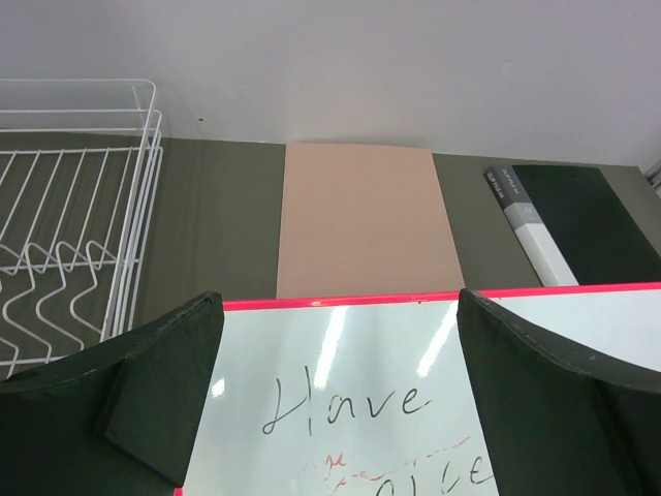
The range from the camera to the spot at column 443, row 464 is 292 mm.
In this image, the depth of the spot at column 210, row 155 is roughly 601 mm.
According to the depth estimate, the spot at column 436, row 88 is 590 mm from the camera.
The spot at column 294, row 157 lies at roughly 623 mm from the camera.
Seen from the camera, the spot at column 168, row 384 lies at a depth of 104 mm.
